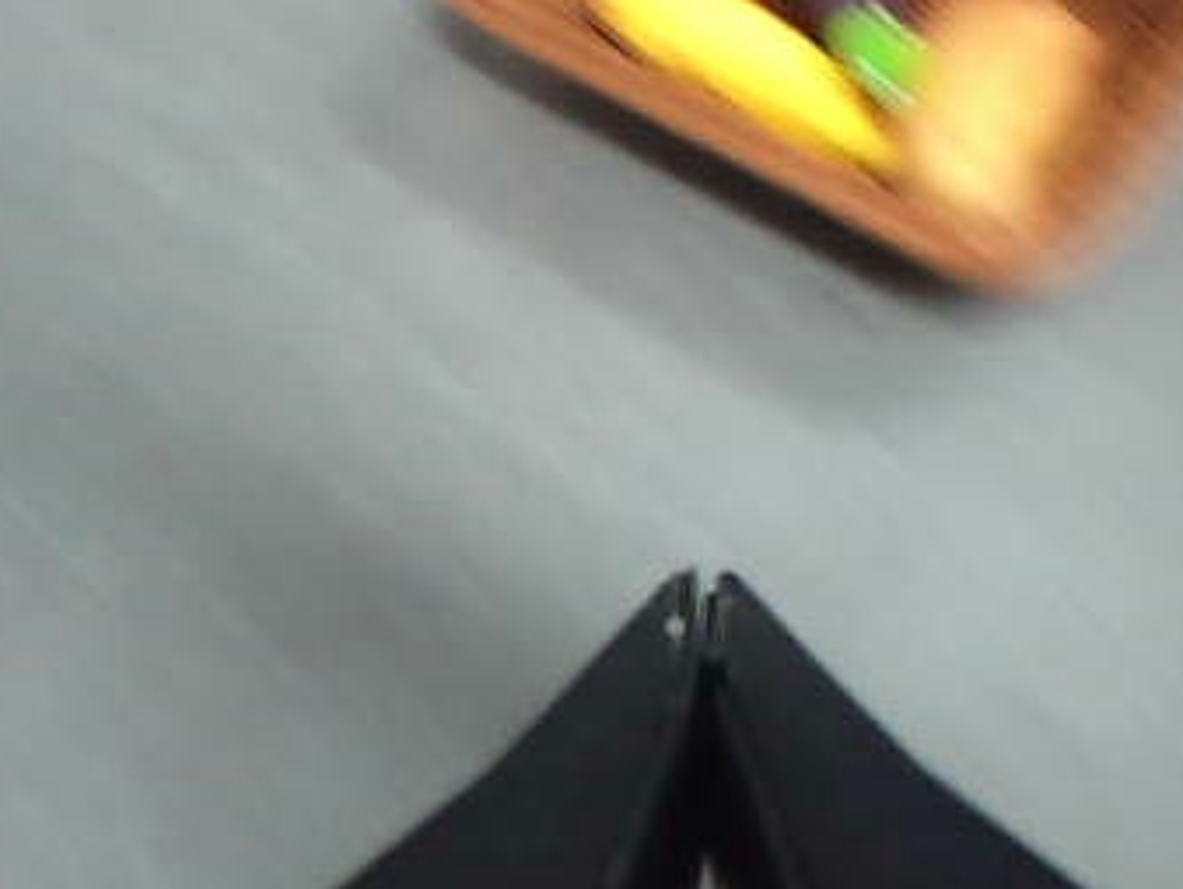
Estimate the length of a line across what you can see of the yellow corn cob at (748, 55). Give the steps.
Physical size ≈ 3.8 cm
Edges: (722, 97), (774, 15)
Size in the image = √((774 - 722)² + (97 - 15)²) = 97 px
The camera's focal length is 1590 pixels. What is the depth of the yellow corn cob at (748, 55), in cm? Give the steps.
Distance = focal length · physical size / size in the image = 1590 · 3.8 / 97 = 62.3 cm
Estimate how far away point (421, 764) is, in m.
0.493
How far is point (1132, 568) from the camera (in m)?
0.487
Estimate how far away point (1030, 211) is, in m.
0.538
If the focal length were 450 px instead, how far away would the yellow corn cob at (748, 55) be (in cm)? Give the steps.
Distance = focal length · physical size / size in the image = 450 · 3.8 / 97 = 17.6 cm
